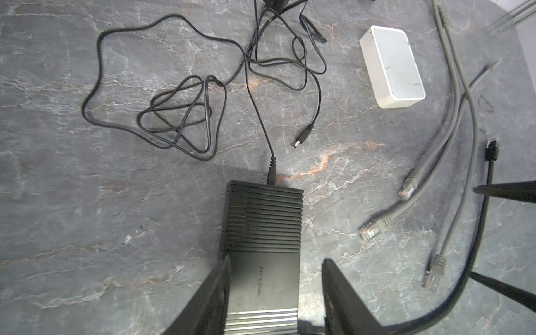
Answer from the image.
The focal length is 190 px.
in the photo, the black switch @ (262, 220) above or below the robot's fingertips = Above.
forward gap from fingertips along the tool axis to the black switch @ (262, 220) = 2 inches.
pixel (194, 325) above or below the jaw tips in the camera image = Below.
